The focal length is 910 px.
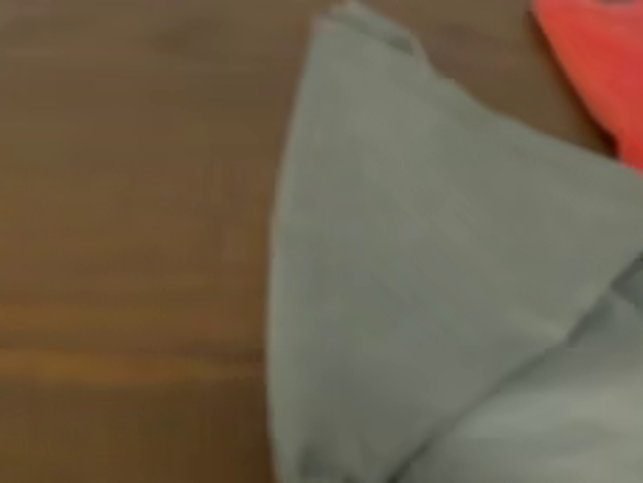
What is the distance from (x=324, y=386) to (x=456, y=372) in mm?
45

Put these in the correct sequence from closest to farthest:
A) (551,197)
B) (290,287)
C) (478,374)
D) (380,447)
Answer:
(380,447) → (478,374) → (290,287) → (551,197)

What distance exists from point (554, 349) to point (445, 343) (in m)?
0.036

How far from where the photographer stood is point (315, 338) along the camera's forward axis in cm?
32.5

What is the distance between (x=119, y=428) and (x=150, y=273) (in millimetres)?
79

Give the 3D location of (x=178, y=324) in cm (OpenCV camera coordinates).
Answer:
(-5.5, 3.2, 34.2)

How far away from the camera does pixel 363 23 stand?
0.479m

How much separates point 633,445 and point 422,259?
10.5 cm

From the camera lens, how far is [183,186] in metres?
0.408

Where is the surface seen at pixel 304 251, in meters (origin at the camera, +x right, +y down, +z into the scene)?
(-0.008, 0.004, 0.365)

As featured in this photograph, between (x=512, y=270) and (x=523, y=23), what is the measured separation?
0.245 m

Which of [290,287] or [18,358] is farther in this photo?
[290,287]

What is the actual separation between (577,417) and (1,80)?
1.064ft

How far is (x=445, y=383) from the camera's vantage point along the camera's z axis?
1.014 feet

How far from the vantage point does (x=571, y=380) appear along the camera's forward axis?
0.311 metres

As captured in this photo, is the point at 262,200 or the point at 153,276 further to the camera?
the point at 262,200

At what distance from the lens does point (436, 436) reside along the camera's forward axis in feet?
0.958

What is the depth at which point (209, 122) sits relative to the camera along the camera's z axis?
449mm

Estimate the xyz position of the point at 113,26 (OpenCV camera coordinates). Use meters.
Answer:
(-0.118, -0.121, 0.514)

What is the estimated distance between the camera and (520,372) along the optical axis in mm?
315

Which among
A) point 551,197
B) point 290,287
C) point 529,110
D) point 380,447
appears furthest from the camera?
point 529,110

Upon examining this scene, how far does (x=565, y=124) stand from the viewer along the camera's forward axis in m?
0.475
